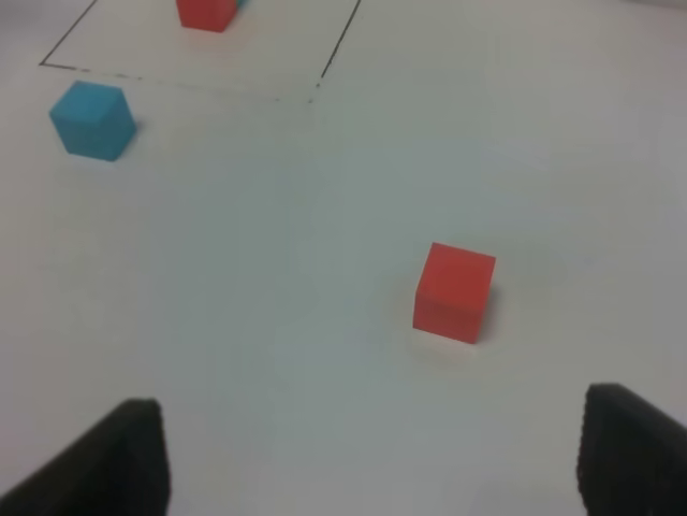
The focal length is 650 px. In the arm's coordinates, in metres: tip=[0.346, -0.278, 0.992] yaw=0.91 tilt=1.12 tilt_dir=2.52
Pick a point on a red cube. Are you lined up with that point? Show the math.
Red cube: at (455, 291)
Where the gripper would land, going straight down: below the picture
Error right in the picture ≈ 0.057 m
Error up in the picture ≈ 0.175 m
Picture right, in the arm's axes = (cos(yaw), sin(yaw)) = (cos(0.91), sin(0.91)) = (0.614, 0.790)
Picture up, in the arm's axes = (-sin(yaw), cos(yaw)) = (-0.790, 0.614)
Move = error right × picture right + error up × picture up = 0.057 × (0.614, 0.790) + 0.175 × (-0.790, 0.614) = (-0.103, 0.152) m
Target = tip + move = (0.346, -0.278) + (-0.103, 0.152) = (0.243, -0.126) m
Distance to move = √((-0.103)² + 0.152²) = 0.184 m
Lined up (within 0.02 m)? 0.184 ≥ 0.02, so no
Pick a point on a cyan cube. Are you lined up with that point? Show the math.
Cyan cube: at (94, 119)
Where the gripper would land, going straight down: below the picture
Error right in the picture ≈ -0.181 m
Error up in the picture ≈ 0.327 m
Picture right, in the arm's axes = (cos(yaw), sin(yaw)) = (cos(0.91), sin(0.91)) = (0.614, 0.790)
Picture up, in the arm's axes = (-sin(yaw), cos(yaw)) = (-0.790, 0.614)
Move = error right × picture right + error up × picture up = -0.181 × (0.614, 0.790) + 0.327 × (-0.790, 0.614) = (-0.369, 0.058) m
Target = tip + move = (0.346, -0.278) + (-0.369, 0.058) = (-0.023, -0.220) m
Distance to move = √((-0.369)² + 0.058²) = 0.374 m
Lined up (within 0.02 m)? 0.374 ≥ 0.02, so no
